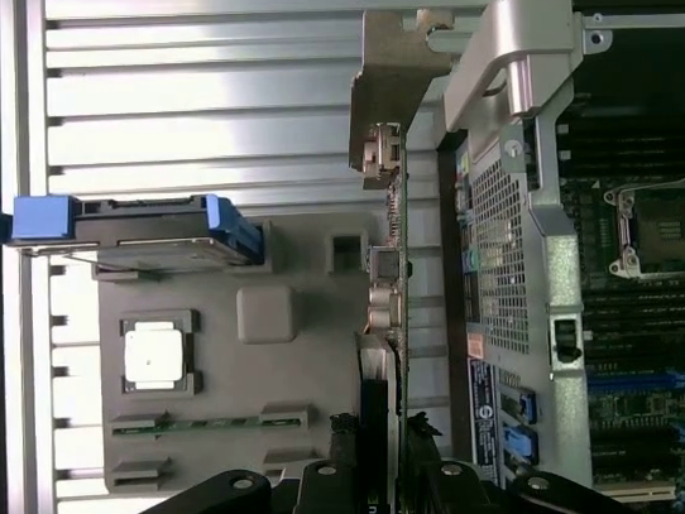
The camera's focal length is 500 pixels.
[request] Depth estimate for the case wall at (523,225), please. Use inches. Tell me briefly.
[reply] The case wall at (523,225) has a depth from the camera of 10.0 in.
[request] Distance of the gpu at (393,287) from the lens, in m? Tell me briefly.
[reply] The depth of the gpu at (393,287) is 0.148 m.
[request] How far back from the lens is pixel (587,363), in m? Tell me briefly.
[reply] Pixel (587,363) is at a depth of 0.372 m.
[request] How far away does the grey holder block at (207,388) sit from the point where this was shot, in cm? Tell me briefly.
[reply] The grey holder block at (207,388) sits 38.4 cm from the camera.
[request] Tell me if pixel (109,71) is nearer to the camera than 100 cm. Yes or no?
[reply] yes
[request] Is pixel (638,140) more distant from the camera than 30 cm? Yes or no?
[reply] yes
